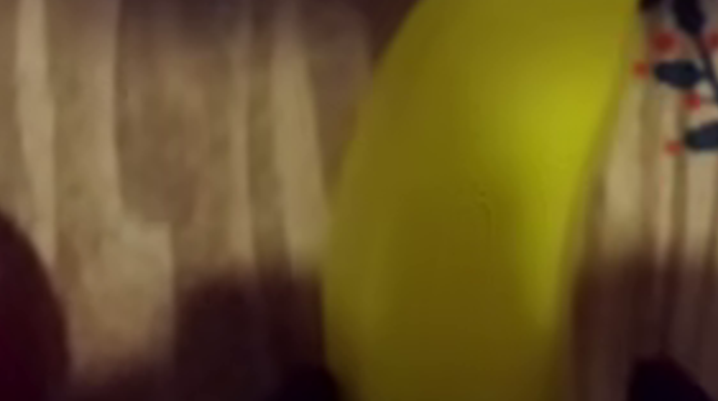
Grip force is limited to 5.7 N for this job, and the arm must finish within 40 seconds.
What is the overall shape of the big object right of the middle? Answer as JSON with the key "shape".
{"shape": "long and curved"}
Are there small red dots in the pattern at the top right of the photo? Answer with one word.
Yes
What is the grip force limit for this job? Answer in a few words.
5.7 N
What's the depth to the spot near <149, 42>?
About 0.147 m from the camera.
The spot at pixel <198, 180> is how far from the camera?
Roughly 0.149 m.
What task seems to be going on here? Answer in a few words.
picking up or handling a yellow object
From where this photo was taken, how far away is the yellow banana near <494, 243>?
Its depth is about 0.122 m.
